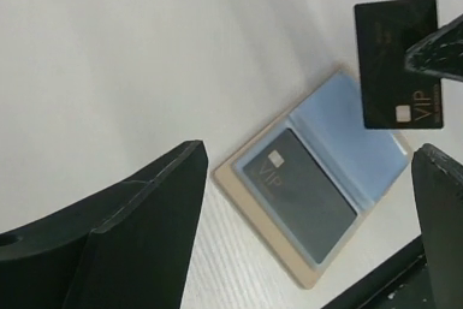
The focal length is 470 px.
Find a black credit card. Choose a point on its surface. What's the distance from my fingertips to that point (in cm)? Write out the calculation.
Where the fingertips would meet: pixel (306, 156), depth ≈ 14.9 cm
Black credit card: pixel (402, 100), depth ≈ 30.7 cm
Forward = object depth − fingertip depth = 30.7 − 14.9 = 15.8 cm
Right of the fingertips ≈ 6.4 cm
Down from the fingertips ≈ -1.6 cm
Total distance = √(forward² + right² + down²) = √(15.8² + 6.4² + (-1.6)²) = 17.1 cm
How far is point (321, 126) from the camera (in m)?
0.36
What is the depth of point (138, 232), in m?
0.09
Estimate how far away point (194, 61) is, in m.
0.34
